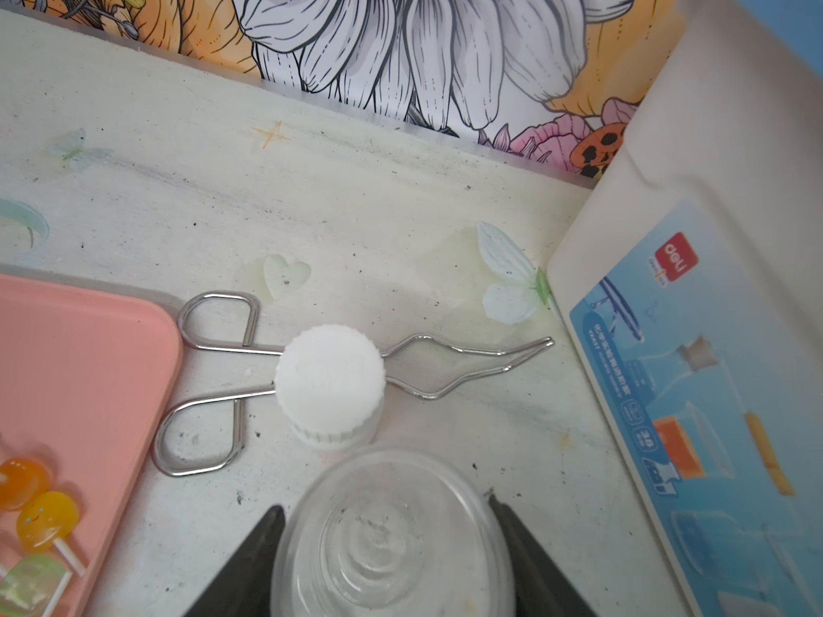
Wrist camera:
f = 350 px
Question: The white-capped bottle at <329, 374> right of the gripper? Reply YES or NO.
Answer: NO

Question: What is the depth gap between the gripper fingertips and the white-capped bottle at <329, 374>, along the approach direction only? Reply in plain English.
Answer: The gripper's remaining advance to be level with the white-capped bottle at <329, 374> is 4.5 cm.

